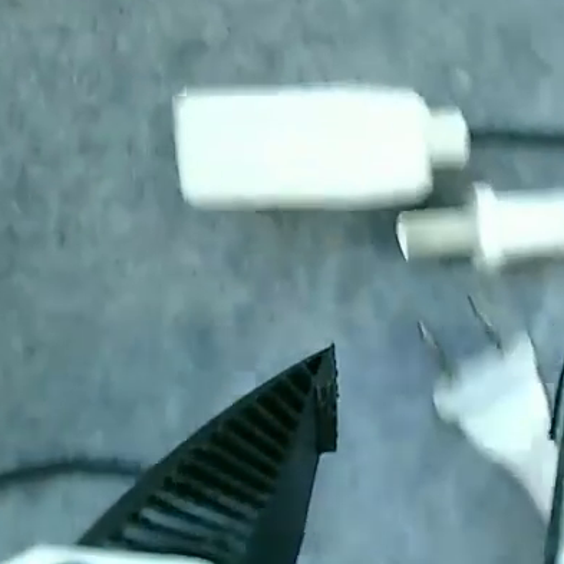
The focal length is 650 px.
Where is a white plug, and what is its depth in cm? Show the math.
Pixel: (315, 147)
Edges: (177, 147), (468, 147)
Apparent span = 468 - 177 = 291 px
Real span: about 5.5 cm
Distance = focal length * real span / apparent span = 650 * 5.5 / 291 = 12.3 cm
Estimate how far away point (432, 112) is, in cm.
14.1
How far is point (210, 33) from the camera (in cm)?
14.7
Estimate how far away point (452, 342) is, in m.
0.15
